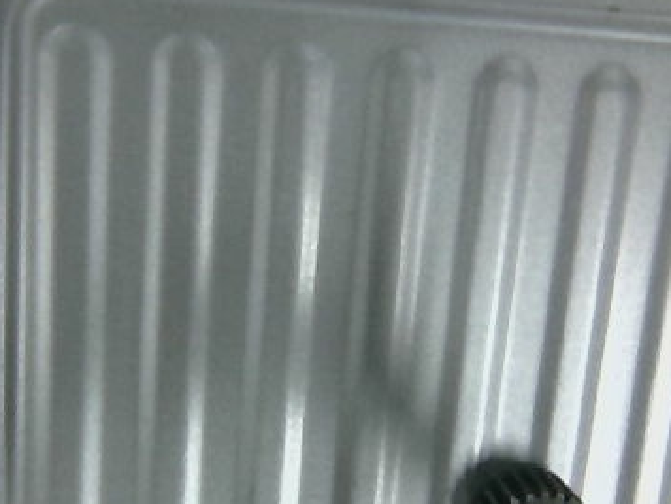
The camera is separated from the point at (302, 389) by 17.4cm.
From the lens, the point at (115, 219) is about 16.5cm away.
The range from the camera to the point at (406, 259) is 17.3cm.
The Euclidean distance from the point at (551, 484) to the point at (406, 259) measures 5.4cm.
The point at (98, 114) appears at a camera distance of 16.2cm.
In camera coordinates, the point at (300, 474) has a depth of 17.6cm.
